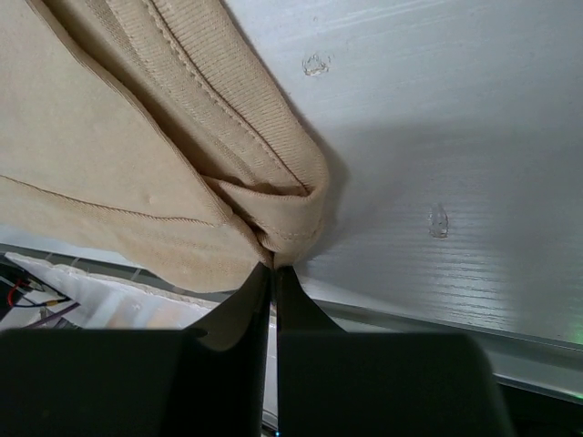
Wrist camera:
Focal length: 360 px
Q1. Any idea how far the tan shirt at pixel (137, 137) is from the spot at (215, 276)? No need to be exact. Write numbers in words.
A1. eight centimetres

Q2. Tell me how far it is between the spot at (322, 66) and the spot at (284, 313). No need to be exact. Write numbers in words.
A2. six centimetres

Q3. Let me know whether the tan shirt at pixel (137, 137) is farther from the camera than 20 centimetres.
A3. nope

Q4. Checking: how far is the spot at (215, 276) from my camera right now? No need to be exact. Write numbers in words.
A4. seventeen centimetres

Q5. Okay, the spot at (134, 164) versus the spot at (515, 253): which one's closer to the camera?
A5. the spot at (515, 253)

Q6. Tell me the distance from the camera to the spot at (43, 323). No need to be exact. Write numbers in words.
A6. forty-nine centimetres

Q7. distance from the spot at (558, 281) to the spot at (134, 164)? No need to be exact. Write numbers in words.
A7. fourteen centimetres

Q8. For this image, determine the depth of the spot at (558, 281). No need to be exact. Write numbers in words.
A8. nine centimetres

